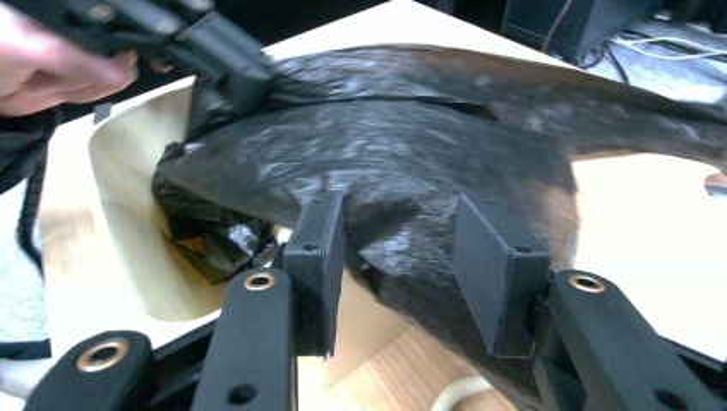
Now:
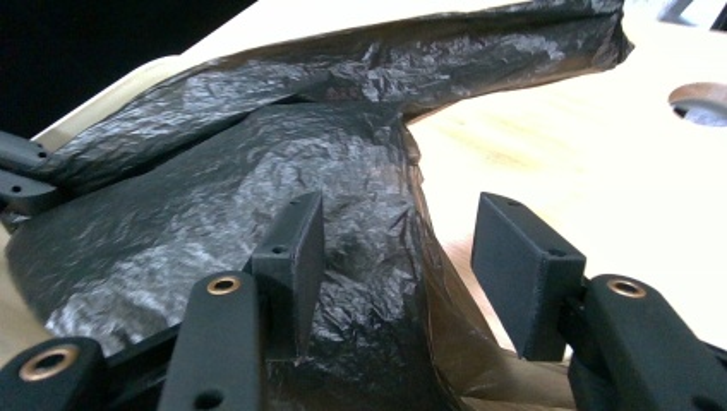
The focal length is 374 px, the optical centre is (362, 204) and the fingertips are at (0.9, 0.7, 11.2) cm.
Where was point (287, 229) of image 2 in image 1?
[492, 171]
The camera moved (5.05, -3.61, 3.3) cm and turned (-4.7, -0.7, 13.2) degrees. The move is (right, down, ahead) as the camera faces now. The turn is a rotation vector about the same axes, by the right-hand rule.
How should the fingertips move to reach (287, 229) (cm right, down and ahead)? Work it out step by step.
In image 1: (492, 171)
Lens distortion: small
Without the rotation = (492, 171) rotated by (4.7, 0.7, -13.2) degrees = (484, 110)
Shift in x = 484 - 287 = 197 px
Pixels from centre = 484 - 362 = 122 px
Depth = (focal length * move right - pixels from centre * move ahead) / shift = (374 * 5.05 - 122 * 3.3) / 197 = (1888.7 - 402.6) / 197 = 1486.1 / 197 = 7.5 cm
Right of the camera = (x - centre x) * depth / focal length = (287 - 362) * 7.5 / 374 = -1.5 cm
Down from the camera = (y - centre y) * depth / focal length = (229 - 204) * 7.5 / 374 = 0.5 cm
From the fingertips = (right, down, depth) - fingertips = (-1.5, 0.5, 7.5) - (0.9, 0.7, 11.2) = (-2.4, -0.2, -3.7) cm
Between the fingers? maybe
